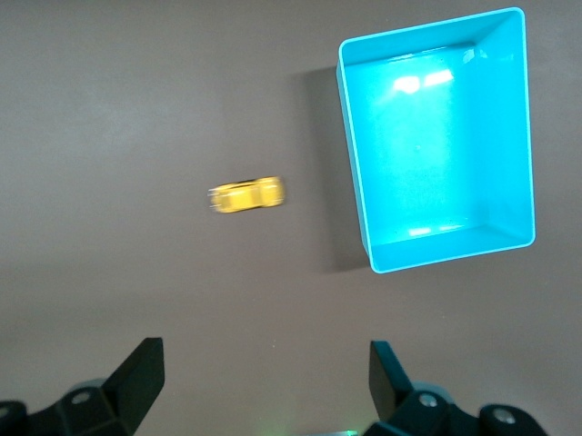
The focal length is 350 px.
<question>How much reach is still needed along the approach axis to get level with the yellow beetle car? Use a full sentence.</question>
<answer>The remaining forward travel before the fingers are even with the yellow beetle car is 0.42 m.</answer>
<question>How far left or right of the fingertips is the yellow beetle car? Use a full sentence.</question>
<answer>Seen from the wrist camera, the yellow beetle car is offset from the fingertips by 0.04 m left.</answer>
